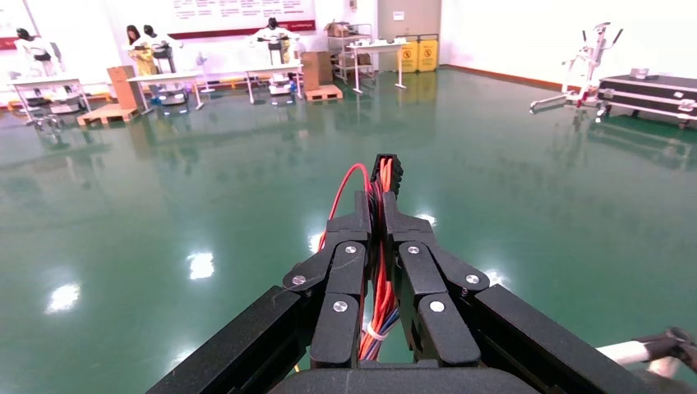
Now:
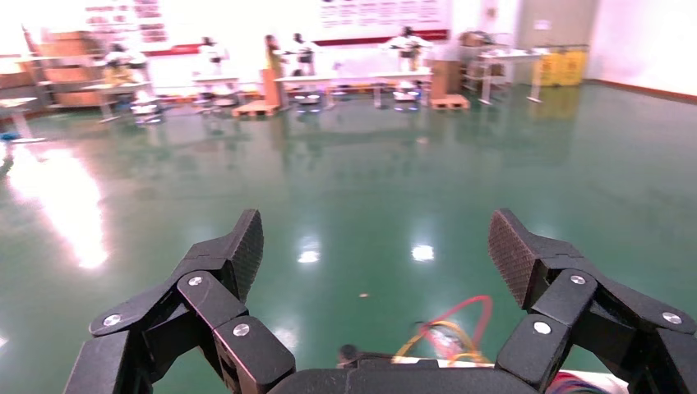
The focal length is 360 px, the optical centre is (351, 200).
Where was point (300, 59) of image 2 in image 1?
[156, 55]
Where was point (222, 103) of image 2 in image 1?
[60, 110]
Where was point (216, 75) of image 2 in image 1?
[47, 77]
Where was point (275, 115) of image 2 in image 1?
[134, 120]
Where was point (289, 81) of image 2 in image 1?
[147, 80]
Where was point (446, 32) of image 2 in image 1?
[312, 23]
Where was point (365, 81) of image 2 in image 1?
[235, 76]
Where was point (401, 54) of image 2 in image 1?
[269, 46]
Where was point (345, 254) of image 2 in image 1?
[237, 266]
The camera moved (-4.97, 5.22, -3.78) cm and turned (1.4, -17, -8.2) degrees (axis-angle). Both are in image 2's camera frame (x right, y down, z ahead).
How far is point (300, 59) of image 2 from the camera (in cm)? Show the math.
In image 1: (156, 55)
Lens distortion: small
Without the rotation = (156, 55) rotated by (-1.4, 17, 8.2) degrees = (298, 62)
Parallax in y = 62 − 59 = 3 px, too small to triangulate
Estimated depth ≈ 762.4 cm
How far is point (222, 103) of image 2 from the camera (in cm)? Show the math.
In image 1: (60, 110)
Lens distortion: small
Without the rotation = (60, 110) rotated by (-1.4, 17, 8.2) degrees = (219, 106)
Parallax in x = 219 − 222 = -3 px, too small to triangulate
Estimated depth ≈ 778.0 cm
